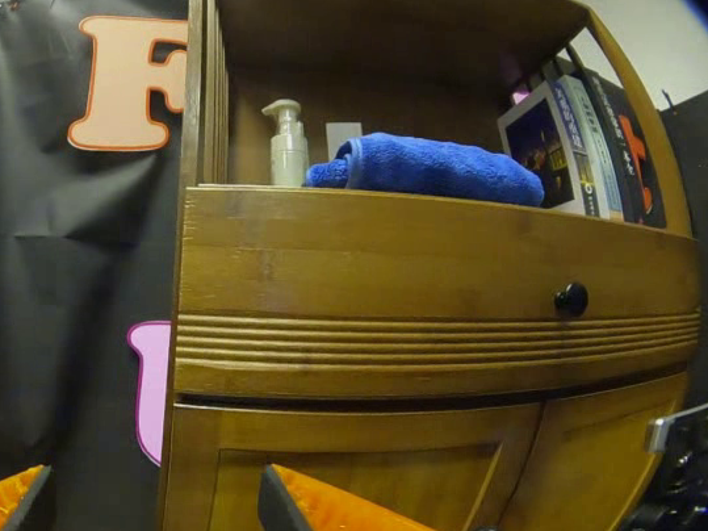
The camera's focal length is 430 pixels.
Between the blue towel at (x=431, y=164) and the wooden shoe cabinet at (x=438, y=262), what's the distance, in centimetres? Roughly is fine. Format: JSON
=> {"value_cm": 9}
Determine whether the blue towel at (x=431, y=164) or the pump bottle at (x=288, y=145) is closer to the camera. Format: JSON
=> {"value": "blue towel"}
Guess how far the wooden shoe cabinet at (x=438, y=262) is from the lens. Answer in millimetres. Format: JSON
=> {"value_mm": 267}
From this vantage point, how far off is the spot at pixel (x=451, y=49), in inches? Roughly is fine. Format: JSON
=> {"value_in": 24}
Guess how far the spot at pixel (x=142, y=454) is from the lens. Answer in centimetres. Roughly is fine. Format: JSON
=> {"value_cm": 51}
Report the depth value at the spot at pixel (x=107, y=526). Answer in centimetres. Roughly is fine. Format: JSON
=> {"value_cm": 47}
